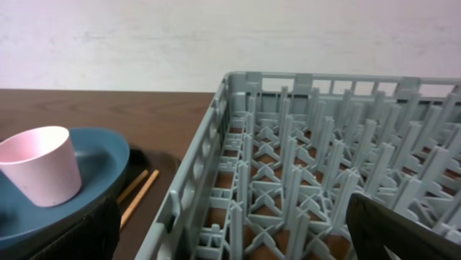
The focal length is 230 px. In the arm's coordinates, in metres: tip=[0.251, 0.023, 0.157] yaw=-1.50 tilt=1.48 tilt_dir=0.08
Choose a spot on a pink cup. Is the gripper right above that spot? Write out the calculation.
Pink cup: at (39, 165)
Where the gripper would land: below the picture
Offset right in the picture ≈ -0.217 m
Offset up in the picture ≈ 0.136 m
Picture right, in the arm's axes = (cos(yaw), sin(yaw)) = (cos(-1.50), sin(-1.50)) = (0.071, -0.997)
Picture up, in the arm's axes = (-sin(yaw), cos(yaw)) = (0.997, 0.071)
Move = offset right · picture right + offset up · picture up = -0.217 · (0.071, -0.997) + 0.136 · (0.997, 0.071) = (0.120, 0.226) m
New position = tip + move = (0.251, 0.023) + (0.120, 0.226) = (0.371, 0.249) m
Length of the move = √(0.120² + 0.226²) = 0.256 m
Lined up (within 0.02 m)? 0.256 ≥ 0.02, so no
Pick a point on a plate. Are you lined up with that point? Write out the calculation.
Plate: at (101, 147)
Where the gripper would land: below the picture
Offset right in the picture ≈ -0.217 m
Offset up in the picture ≈ 0.249 m
Picture right, in the arm's axes = (cos(yaw), sin(yaw)) = (cos(-1.50), sin(-1.50)) = (0.071, -0.997)
Picture up, in the arm's axes = (-sin(yaw), cos(yaw)) = (0.997, 0.071)
Move = offset right · picture right + offset up · picture up = -0.217 · (0.071, -0.997) + 0.249 · (0.997, 0.071) = (0.233, 0.234) m
New position = tip + move = (0.251, 0.023) + (0.233, 0.234) = (0.484, 0.257) m
Length of the move = √(0.233² + 0.234²) = 0.330 m
Lined up (within 0.02 m)? 0.330 ≥ 0.02, so no
